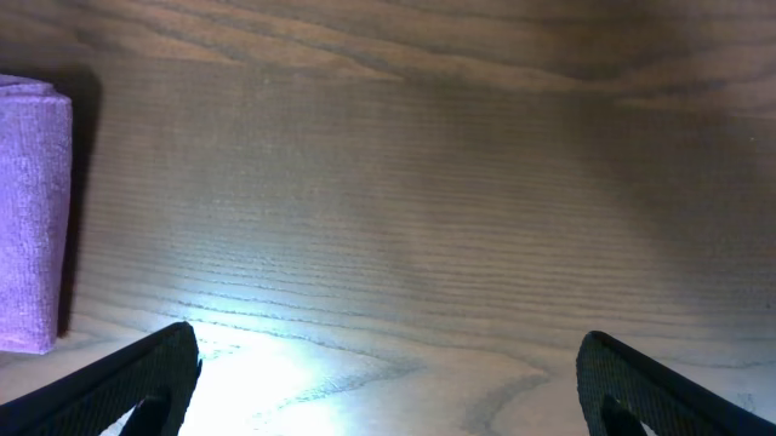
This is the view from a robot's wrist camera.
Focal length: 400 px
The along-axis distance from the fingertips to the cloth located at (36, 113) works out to 5.9 in.
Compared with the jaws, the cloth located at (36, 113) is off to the left.
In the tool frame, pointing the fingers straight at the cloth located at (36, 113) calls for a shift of 7.7 in left and 1.3 in up.
